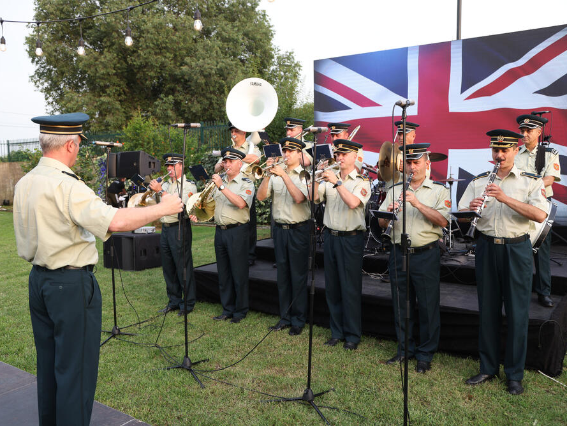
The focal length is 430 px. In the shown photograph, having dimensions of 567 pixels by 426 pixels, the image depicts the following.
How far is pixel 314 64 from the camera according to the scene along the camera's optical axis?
9387mm

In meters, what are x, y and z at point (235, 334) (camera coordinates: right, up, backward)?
(-0.56, -1.41, -5.07)

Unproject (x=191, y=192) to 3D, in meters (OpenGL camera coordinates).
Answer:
(-1.19, 0.27, -5.65)

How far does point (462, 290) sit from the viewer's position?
5196mm

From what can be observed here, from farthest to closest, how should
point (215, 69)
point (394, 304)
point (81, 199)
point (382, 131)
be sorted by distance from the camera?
point (215, 69), point (382, 131), point (394, 304), point (81, 199)

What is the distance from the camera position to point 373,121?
8.80 m

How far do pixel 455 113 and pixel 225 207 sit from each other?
5005 mm

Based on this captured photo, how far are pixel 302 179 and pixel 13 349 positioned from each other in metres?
3.63

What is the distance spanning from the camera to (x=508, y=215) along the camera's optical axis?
359cm

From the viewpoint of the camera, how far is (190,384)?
3.91m

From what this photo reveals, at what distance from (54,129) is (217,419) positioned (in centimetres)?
236

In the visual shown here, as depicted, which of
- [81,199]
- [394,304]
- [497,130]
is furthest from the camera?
[394,304]

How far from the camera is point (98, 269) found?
834 cm

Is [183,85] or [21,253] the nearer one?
[21,253]

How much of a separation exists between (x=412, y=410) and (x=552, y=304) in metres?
2.28

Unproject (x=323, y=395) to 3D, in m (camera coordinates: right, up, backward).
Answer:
(0.34, -1.53, -3.65)

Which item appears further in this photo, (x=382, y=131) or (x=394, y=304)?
(x=382, y=131)

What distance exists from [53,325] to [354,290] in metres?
2.93

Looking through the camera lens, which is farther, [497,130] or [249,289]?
[249,289]

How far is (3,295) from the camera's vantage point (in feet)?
21.9

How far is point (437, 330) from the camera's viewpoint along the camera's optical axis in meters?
4.12

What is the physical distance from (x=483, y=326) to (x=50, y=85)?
2706 cm

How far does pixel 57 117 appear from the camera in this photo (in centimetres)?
249
